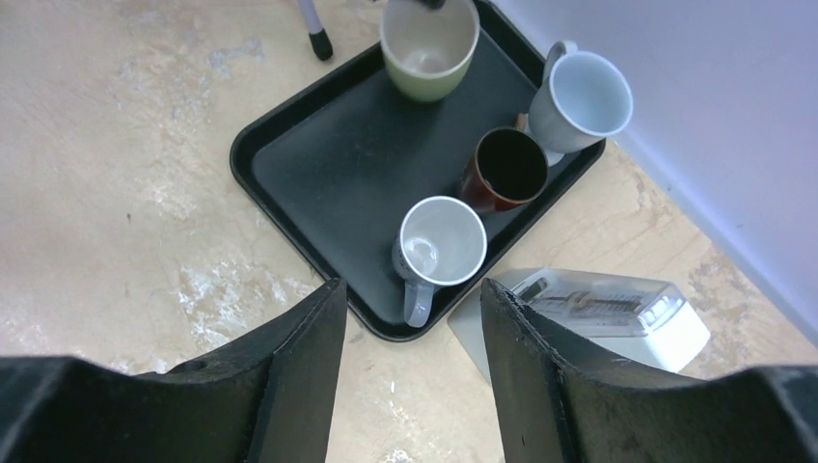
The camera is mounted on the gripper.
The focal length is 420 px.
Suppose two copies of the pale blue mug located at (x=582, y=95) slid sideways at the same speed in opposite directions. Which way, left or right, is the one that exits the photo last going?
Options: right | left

left

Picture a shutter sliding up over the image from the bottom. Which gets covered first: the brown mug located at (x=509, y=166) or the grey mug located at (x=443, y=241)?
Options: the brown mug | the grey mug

the grey mug

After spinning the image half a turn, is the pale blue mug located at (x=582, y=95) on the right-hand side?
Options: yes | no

no

